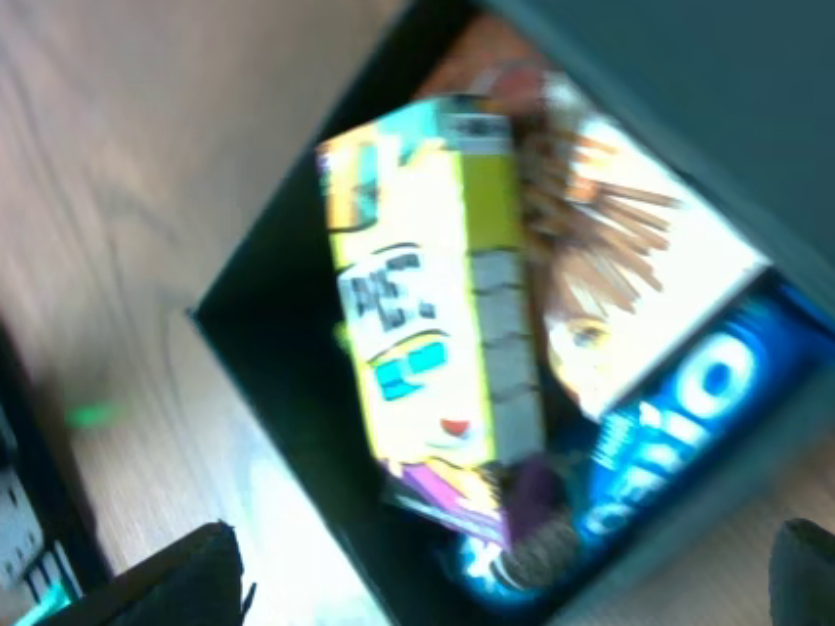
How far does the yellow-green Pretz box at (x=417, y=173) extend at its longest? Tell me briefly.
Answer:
Lengthwise, the yellow-green Pretz box at (x=417, y=173) comes in at around 14.7 cm.
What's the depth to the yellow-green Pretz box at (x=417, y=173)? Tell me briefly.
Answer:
The yellow-green Pretz box at (x=417, y=173) lies at roughly 20.6 cm from the camera.
